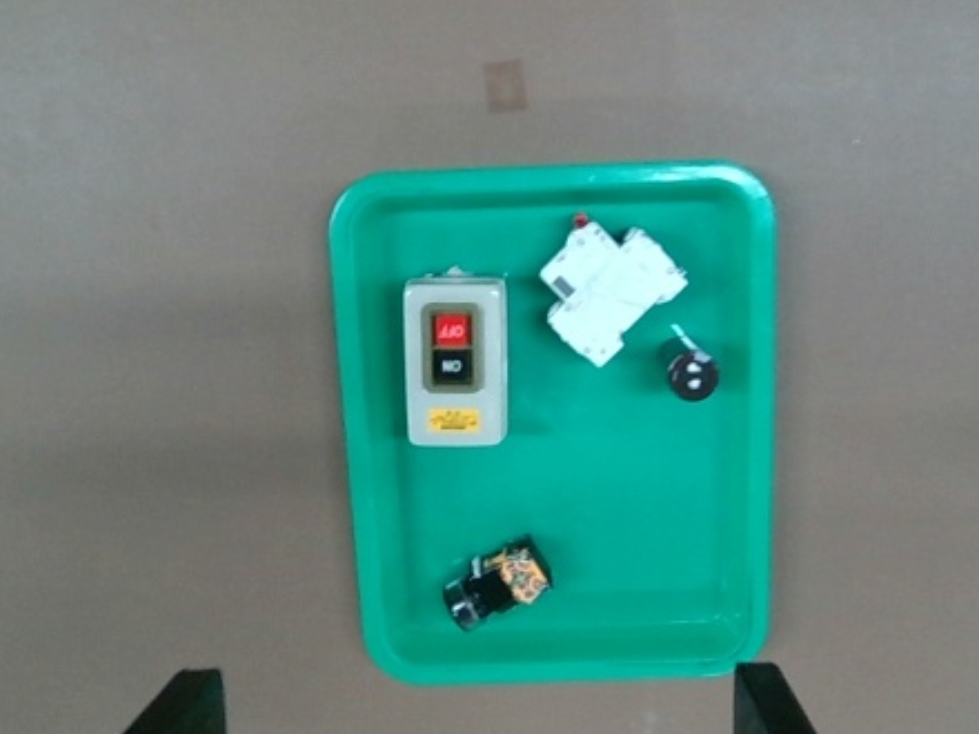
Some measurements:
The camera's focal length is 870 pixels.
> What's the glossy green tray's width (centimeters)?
26.2
